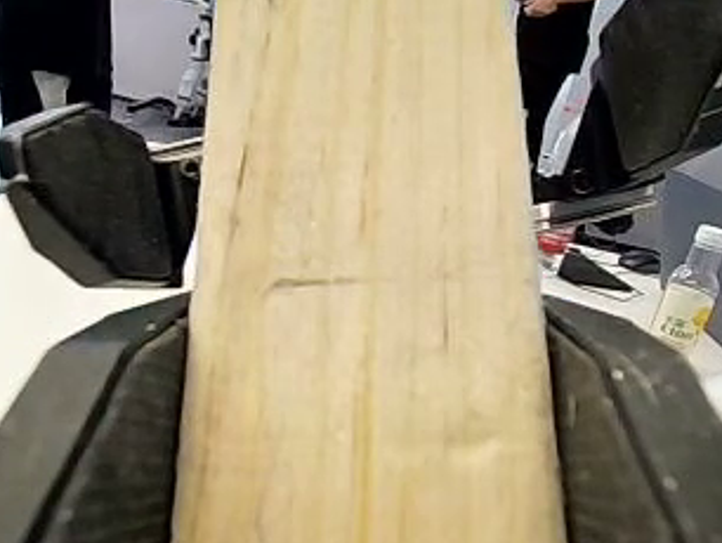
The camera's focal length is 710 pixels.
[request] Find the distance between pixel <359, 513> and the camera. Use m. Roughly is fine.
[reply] It's roughly 0.07 m from the lens.
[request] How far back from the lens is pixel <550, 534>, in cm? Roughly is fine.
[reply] Looks like 7 cm.
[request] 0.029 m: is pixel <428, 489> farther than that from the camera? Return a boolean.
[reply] true
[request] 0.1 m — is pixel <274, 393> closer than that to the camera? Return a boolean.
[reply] true
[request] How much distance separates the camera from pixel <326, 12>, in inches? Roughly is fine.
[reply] Pixel <326, 12> sits about 4 in away.
